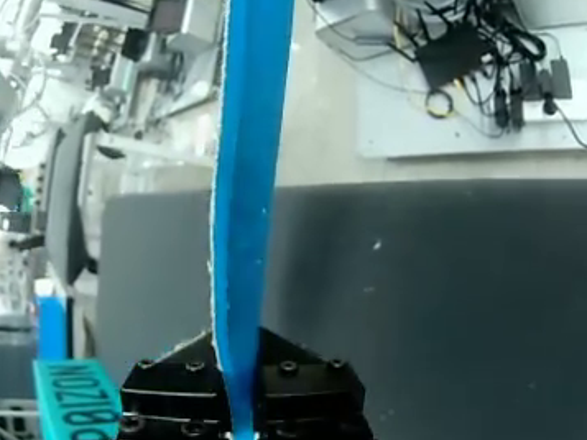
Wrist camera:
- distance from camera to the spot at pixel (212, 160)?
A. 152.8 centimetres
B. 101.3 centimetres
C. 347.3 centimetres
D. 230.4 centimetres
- A
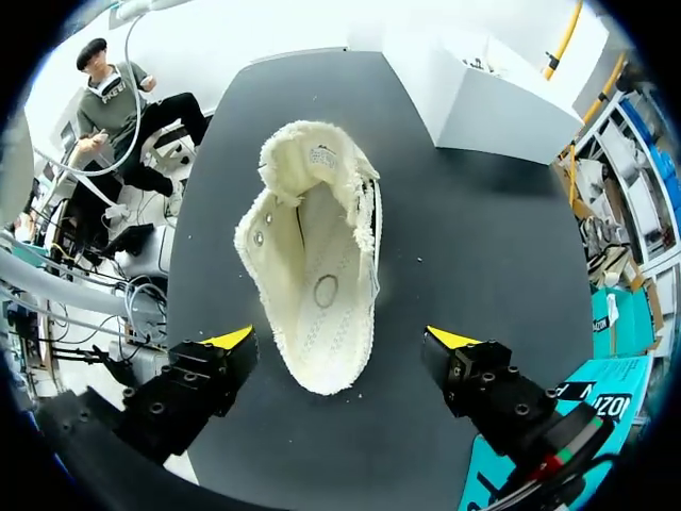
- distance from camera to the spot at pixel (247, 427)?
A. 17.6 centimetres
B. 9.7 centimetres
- A
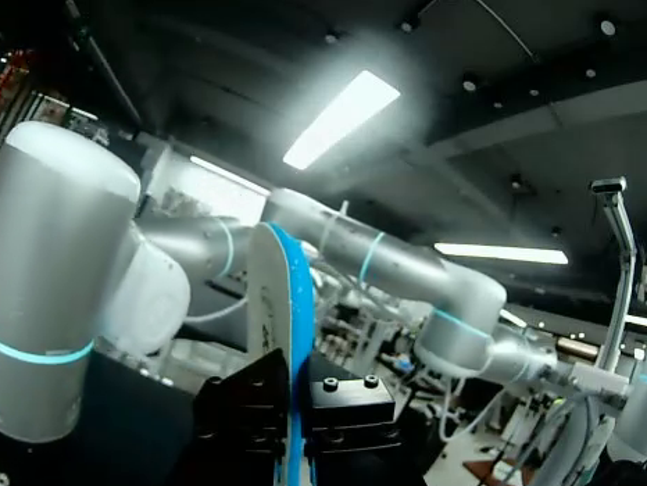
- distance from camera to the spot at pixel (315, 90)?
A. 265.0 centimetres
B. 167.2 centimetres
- A
